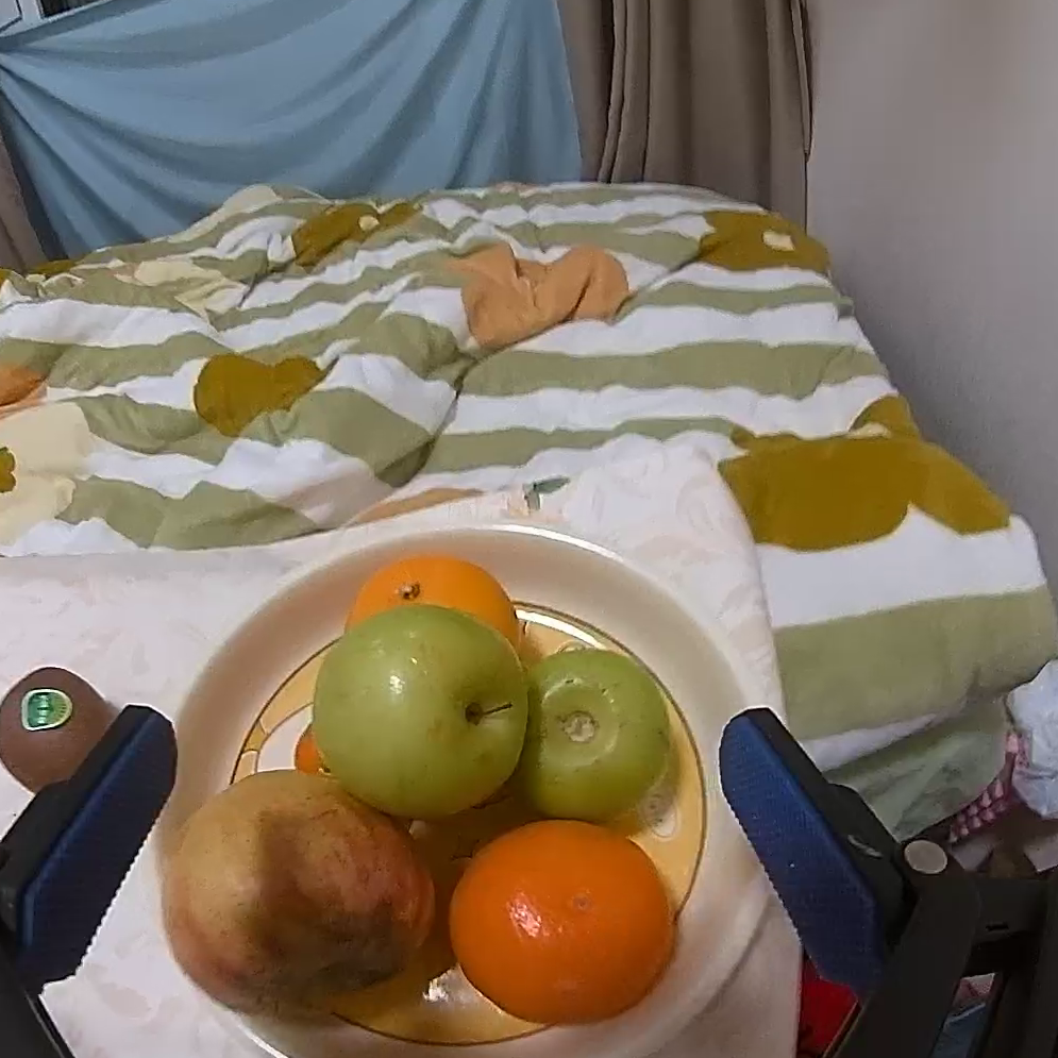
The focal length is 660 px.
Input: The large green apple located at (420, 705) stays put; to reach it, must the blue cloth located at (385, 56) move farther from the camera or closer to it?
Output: closer
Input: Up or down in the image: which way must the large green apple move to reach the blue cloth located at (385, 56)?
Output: up
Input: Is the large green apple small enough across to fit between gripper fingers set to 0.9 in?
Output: no
